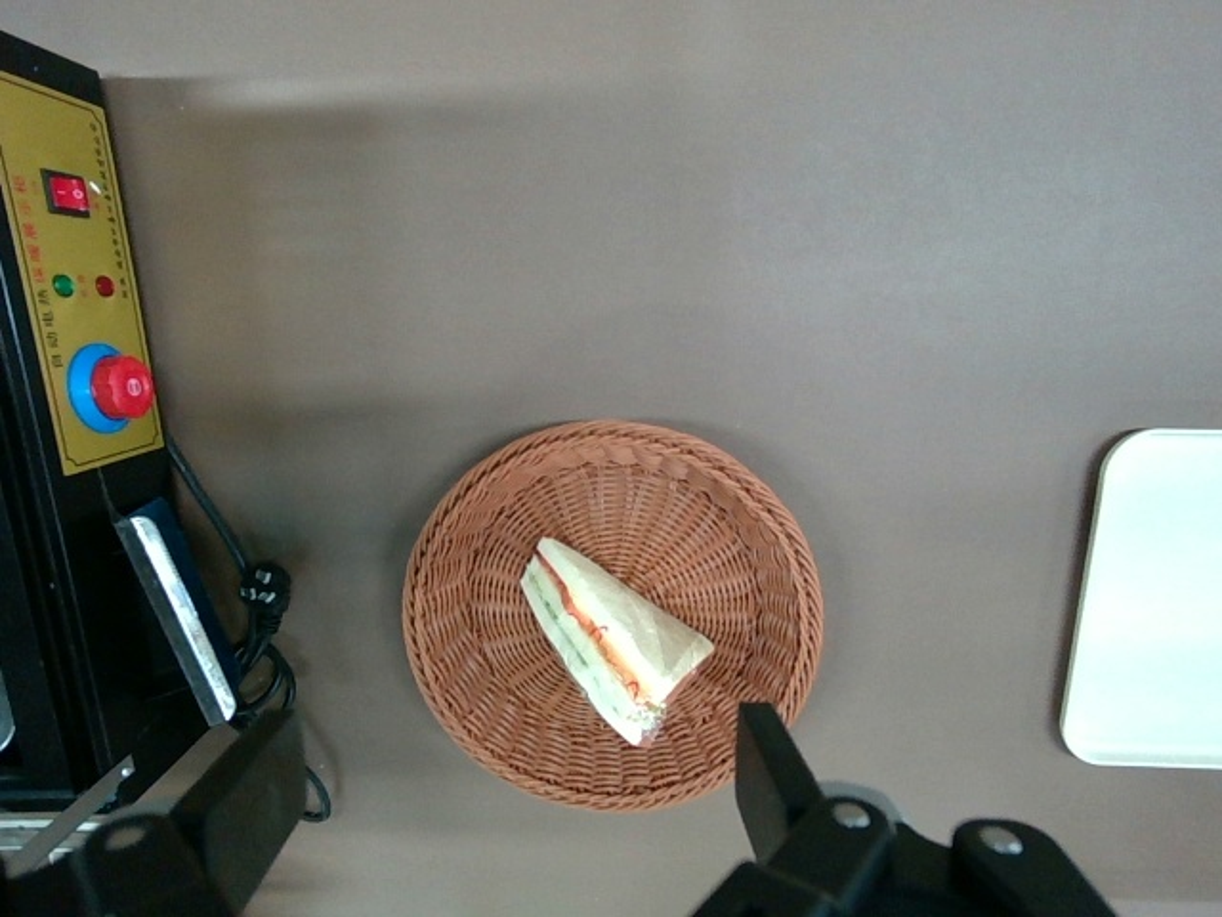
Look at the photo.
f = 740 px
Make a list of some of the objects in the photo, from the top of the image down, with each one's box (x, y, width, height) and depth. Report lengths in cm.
brown wicker basket: [403, 420, 420, 390]; 53.7 cm
white plastic tray: [1062, 430, 160, 338]; 56.0 cm
wrapped sandwich: [521, 539, 193, 206]; 46.3 cm

